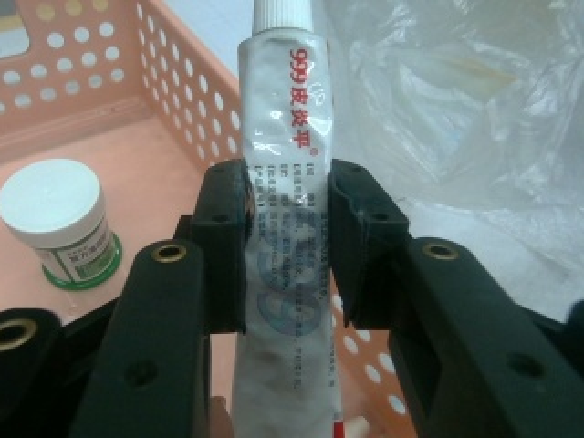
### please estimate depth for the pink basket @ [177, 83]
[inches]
8.7 in

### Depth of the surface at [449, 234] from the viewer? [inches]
10.0 in

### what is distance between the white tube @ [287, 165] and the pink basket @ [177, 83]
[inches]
6.4 in

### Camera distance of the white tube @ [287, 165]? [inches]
3.4 in

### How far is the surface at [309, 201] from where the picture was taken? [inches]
3.4 in

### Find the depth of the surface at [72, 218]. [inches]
6.0 in

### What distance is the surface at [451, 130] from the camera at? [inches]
12.2 in

